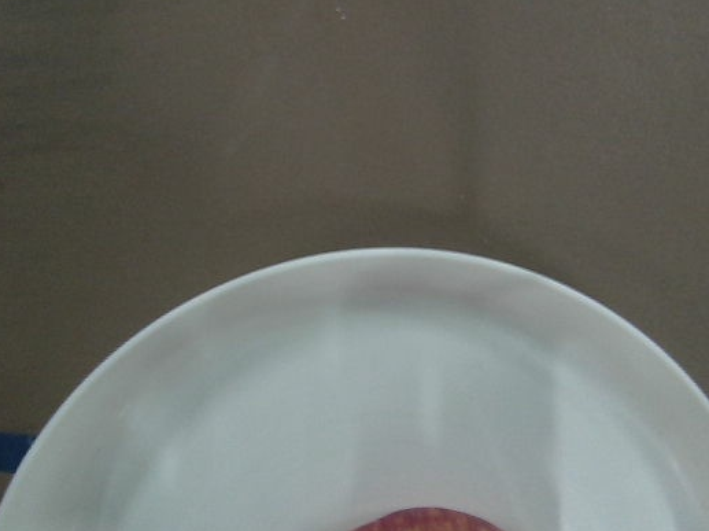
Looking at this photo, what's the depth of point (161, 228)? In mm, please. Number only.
158

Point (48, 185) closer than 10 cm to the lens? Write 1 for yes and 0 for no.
0

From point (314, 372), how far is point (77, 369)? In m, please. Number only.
0.059

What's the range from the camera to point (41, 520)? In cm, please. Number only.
14.2

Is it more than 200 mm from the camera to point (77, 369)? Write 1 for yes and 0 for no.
0

